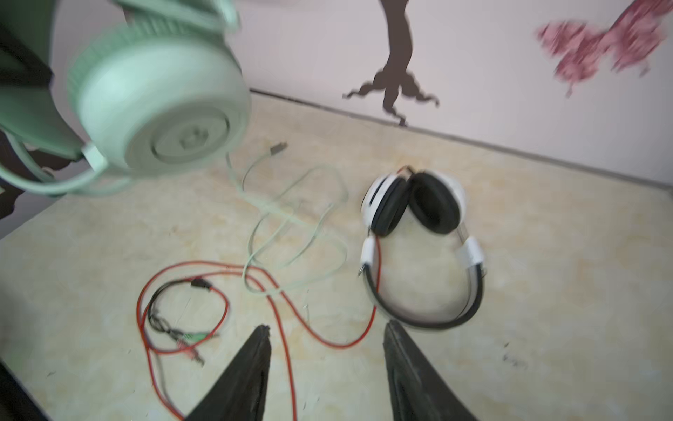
A helper must lay a rope straight from the camera to one object. Which requires the longest rope, the mint-green headset seen at x=160, y=94 or the white-and-black headset seen at x=433, y=193? the white-and-black headset
To grab the mint-green headset seen at x=160, y=94, should the gripper move toward the left or right side of the image? left
Tracing a straight line with your finger from the white-and-black headset seen at x=433, y=193 toward the mint-green headset seen at x=160, y=94, do you move right or left? left
Suppose the image is mirrored top-to-bottom; is the mint-green headset seen at x=160, y=94 then positioned lower in it than the white-and-black headset seen at x=433, y=193? yes
